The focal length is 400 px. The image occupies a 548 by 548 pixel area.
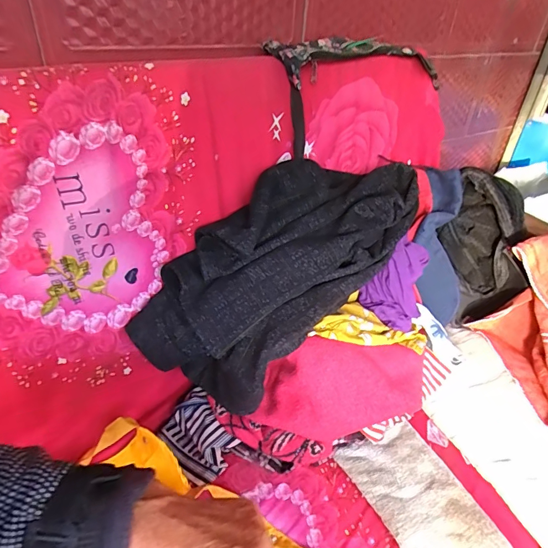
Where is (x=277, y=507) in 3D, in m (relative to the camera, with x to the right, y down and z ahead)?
(0.005, 0.303, 0.520)

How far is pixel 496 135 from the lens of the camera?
123.6 cm

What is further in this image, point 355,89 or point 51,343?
point 355,89

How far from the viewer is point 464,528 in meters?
0.478

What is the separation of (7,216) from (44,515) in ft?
0.995

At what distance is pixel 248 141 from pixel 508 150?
3.441 feet

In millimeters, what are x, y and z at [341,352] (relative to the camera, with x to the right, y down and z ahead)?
(88, 103, 523)

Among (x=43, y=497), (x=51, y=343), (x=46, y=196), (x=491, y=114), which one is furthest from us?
(x=491, y=114)

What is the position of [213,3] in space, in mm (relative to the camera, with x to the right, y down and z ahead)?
(-87, -391, 577)

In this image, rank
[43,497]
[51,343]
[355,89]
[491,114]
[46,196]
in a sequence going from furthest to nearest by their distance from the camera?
[491,114]
[355,89]
[51,343]
[46,196]
[43,497]

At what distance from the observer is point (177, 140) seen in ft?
1.674

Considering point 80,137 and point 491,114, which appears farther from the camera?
point 491,114

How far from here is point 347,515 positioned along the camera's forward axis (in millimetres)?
517

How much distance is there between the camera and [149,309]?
1.779 ft

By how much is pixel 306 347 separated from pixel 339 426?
11.0 cm

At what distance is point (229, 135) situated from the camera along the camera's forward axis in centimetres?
55.5

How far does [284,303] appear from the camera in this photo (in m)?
0.515

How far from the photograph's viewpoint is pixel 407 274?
0.591 m

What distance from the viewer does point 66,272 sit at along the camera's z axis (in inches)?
18.79

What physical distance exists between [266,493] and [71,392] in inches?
11.52

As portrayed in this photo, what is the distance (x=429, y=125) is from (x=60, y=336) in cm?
72.5

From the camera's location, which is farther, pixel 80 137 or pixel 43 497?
pixel 80 137

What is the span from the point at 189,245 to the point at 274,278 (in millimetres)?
133
